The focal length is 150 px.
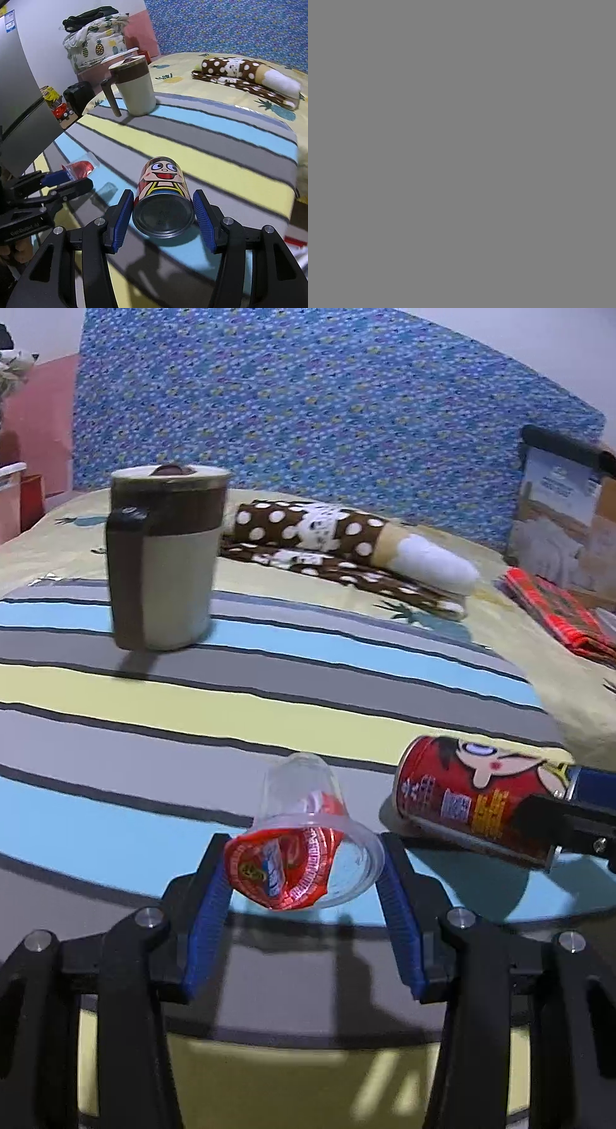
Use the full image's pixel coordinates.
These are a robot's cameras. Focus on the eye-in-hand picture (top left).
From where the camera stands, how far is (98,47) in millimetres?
807

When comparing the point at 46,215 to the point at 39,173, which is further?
the point at 39,173

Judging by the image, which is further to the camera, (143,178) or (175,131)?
(175,131)

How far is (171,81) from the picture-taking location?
651 millimetres

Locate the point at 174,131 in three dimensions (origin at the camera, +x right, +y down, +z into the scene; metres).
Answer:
(0.039, -0.043, 0.271)

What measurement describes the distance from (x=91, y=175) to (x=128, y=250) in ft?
0.499

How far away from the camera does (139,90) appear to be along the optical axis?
296 millimetres

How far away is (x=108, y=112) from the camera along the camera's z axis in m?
0.412

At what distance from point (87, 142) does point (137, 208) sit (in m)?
0.276

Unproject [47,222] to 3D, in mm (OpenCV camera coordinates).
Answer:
(-92, 57, 89)

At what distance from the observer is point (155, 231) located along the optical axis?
11.3 centimetres

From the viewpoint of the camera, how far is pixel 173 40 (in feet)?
3.542

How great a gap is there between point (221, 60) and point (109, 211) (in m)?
0.685

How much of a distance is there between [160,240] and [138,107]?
0.279m

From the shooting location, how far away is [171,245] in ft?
0.456

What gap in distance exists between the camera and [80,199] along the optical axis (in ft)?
0.708

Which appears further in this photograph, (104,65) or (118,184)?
(104,65)
